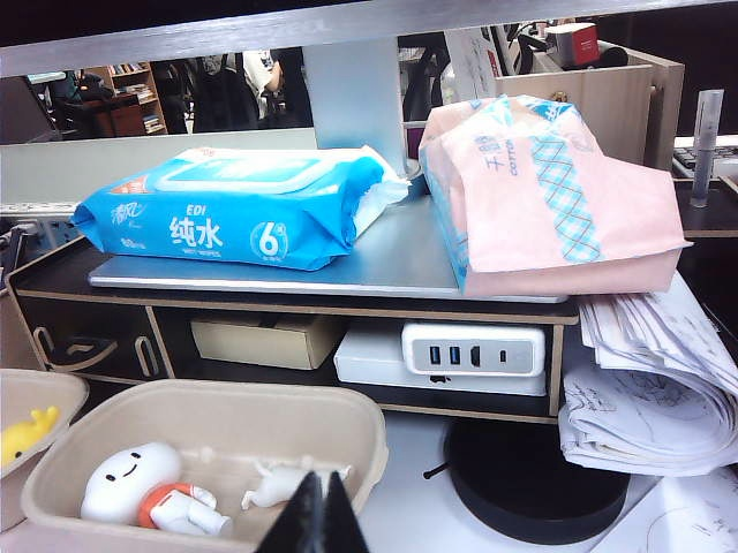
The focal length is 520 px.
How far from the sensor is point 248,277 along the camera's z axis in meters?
0.320

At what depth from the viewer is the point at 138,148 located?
1.820ft

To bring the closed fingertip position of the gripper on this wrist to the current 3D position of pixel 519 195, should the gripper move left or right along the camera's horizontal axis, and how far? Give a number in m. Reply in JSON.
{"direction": "right", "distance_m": 0.079}

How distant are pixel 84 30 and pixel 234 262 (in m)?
0.173

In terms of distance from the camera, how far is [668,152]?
1.422ft

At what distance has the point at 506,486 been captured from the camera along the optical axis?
292mm

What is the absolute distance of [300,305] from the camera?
0.997 feet

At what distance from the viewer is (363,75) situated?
0.387 m

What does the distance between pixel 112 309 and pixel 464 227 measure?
0.766 ft

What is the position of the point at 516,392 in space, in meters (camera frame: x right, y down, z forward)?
(0.083, 0.069, 0.310)

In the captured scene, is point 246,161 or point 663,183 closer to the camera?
point 663,183

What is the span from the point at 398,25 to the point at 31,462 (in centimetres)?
32.4

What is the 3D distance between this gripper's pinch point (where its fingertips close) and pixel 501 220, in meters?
0.180

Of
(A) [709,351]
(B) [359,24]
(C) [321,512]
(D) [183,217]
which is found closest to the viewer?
(C) [321,512]

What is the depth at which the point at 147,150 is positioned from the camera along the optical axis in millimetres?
553

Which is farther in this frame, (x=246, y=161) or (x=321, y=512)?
(x=246, y=161)

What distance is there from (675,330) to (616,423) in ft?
0.177

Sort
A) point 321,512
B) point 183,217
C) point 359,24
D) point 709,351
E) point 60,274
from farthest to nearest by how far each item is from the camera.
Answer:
point 60,274 > point 183,217 > point 359,24 > point 709,351 > point 321,512

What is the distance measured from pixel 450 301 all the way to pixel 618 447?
0.354 feet

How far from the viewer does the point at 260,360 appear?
1.199ft

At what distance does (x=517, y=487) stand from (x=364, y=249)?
16.7 cm

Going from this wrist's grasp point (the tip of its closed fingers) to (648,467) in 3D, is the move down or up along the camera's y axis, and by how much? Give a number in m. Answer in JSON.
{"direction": "down", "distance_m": 0.054}

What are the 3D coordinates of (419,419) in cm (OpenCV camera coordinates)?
(3.1, 10.2, 36.9)

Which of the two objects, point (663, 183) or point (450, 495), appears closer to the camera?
point (663, 183)

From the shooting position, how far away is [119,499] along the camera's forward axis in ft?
0.928

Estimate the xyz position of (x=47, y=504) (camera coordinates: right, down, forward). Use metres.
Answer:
(-0.171, 0.120, 0.274)

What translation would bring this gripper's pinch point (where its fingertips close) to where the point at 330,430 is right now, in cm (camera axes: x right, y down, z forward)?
(-1.9, 6.0, 23.0)
